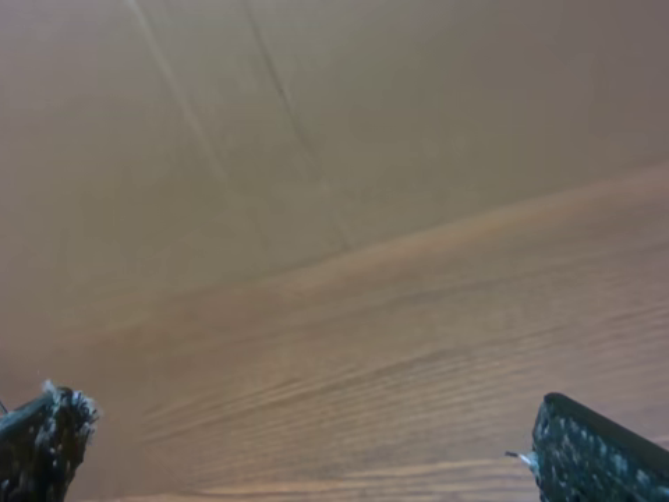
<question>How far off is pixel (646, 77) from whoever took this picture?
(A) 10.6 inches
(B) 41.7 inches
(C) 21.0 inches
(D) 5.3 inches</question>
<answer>(C) 21.0 inches</answer>
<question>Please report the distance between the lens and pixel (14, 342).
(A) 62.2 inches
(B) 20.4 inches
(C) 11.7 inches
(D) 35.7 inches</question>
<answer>(D) 35.7 inches</answer>
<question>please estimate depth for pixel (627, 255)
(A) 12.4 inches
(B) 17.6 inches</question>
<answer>(B) 17.6 inches</answer>
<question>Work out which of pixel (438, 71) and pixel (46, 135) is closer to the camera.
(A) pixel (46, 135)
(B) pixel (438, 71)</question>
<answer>(B) pixel (438, 71)</answer>
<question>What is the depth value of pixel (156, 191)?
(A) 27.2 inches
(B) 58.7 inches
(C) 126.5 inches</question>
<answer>(A) 27.2 inches</answer>
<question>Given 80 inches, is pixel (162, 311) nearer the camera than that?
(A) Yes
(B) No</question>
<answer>(A) Yes</answer>
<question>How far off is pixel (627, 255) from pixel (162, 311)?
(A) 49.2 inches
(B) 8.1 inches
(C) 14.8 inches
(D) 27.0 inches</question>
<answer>(D) 27.0 inches</answer>
